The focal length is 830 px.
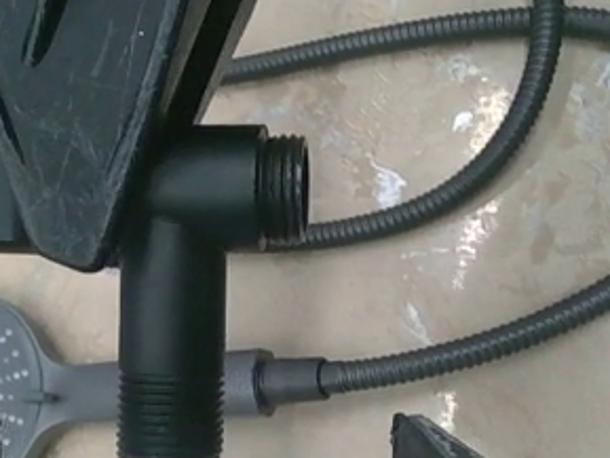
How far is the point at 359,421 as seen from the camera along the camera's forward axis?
0.38 metres

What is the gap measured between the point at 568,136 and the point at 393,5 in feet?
0.38

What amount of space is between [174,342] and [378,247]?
26.2 centimetres

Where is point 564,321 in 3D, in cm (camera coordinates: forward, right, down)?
(34.8, 10.7, 3.9)

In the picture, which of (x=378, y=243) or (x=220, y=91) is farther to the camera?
(x=220, y=91)

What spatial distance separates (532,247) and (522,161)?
0.04 meters

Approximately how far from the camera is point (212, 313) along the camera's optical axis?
0.15 m

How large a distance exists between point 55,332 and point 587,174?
0.942 ft

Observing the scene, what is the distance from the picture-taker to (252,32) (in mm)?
467

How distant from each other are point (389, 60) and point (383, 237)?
3.77 inches

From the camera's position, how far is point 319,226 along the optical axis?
0.40 m

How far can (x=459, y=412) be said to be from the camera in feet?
1.19

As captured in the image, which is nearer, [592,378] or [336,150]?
[592,378]

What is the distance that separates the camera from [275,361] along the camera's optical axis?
367 millimetres

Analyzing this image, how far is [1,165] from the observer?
154 mm

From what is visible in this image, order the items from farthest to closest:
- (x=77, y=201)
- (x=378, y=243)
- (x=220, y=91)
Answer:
1. (x=220, y=91)
2. (x=378, y=243)
3. (x=77, y=201)

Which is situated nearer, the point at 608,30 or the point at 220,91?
the point at 608,30

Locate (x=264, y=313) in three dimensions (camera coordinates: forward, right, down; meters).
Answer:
(0.411, -0.021, 0.043)

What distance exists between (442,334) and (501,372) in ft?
0.10

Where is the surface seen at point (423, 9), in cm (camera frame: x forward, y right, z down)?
(43.3, 5.9, -11.0)

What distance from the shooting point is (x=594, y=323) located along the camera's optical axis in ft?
1.17

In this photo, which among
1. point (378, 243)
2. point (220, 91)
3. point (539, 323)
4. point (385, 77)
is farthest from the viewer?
point (220, 91)

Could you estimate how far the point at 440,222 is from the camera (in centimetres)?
39.4
